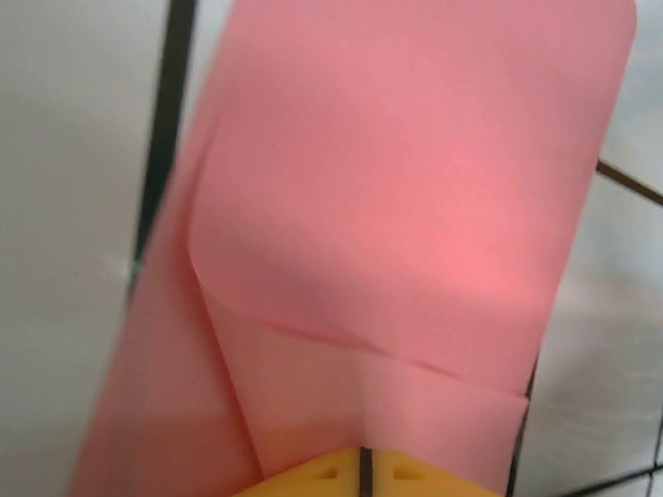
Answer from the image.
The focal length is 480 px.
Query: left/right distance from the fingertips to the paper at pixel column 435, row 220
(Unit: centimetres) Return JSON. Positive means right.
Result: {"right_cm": 1.4}
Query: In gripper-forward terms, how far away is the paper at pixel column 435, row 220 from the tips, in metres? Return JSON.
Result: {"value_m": 0.028}
